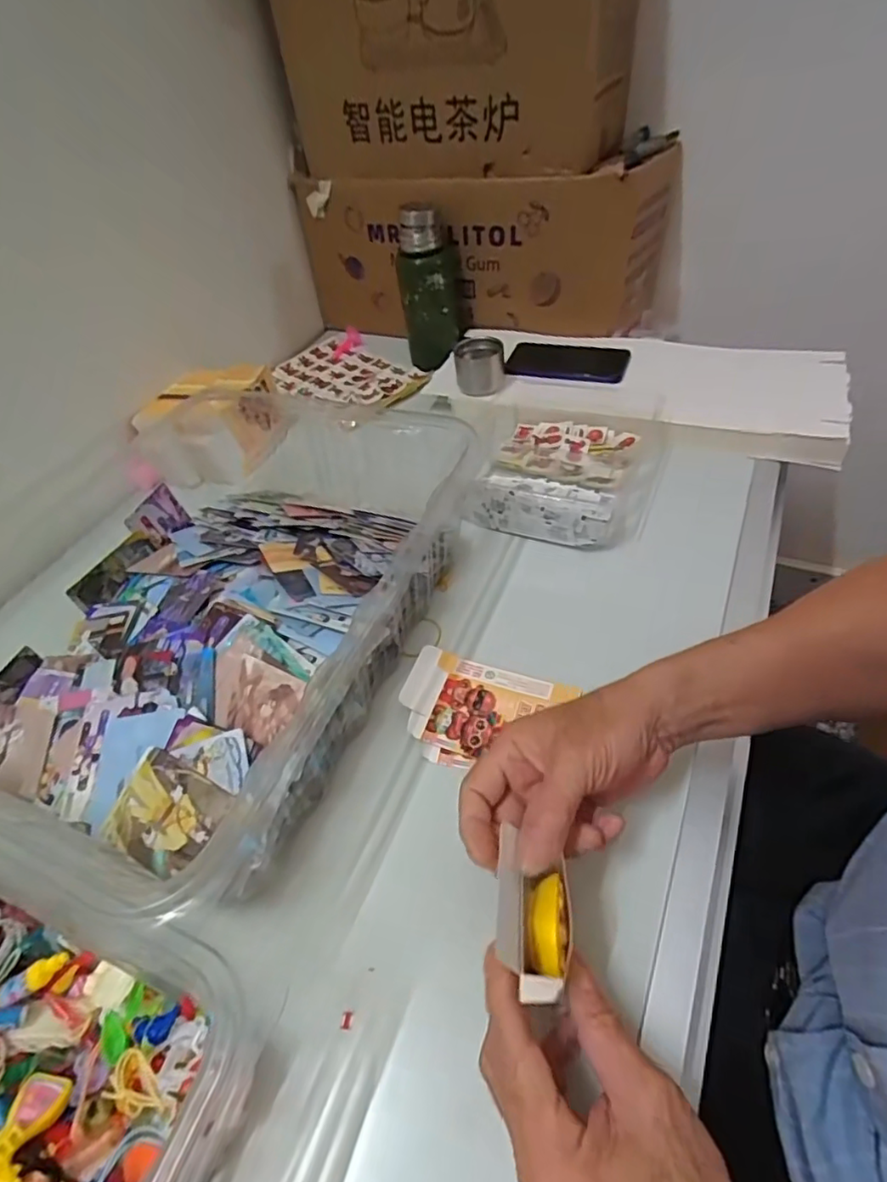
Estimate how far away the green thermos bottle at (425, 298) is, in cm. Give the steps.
Endpoints: (411, 205), (435, 371)
True size ≈ 23.7 cm
Apparent size = √((435 − 411)² + (371 − 205)²) = 168 px
Focal length ≈ 580 px
Depth = focal length × true size / apparent size = 580 × 23.7 / 168 = 81.8 cm
